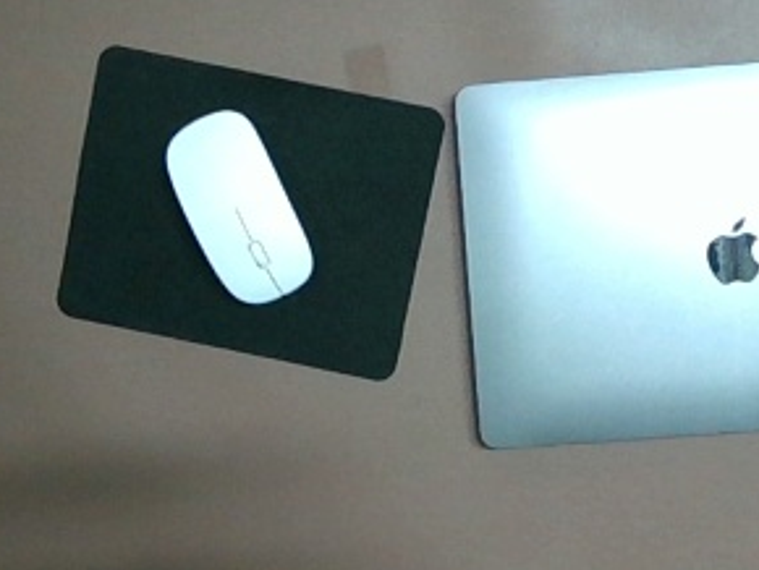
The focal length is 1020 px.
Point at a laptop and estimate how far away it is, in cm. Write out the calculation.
Location: (713, 249)
Endpoints: (720, 67), (747, 430)
Span in pixels = sqrt((747 - 720)^2 + (430 - 67)^2) = 364 px
Physical span ≈ 20.9 cm
Distance from the camera = focal length * physical span / span in pixels = 1020 * 20.9 / 364 = 58.6 cm
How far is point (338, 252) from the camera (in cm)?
59.7
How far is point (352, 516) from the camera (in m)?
0.611
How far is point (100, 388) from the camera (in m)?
0.610
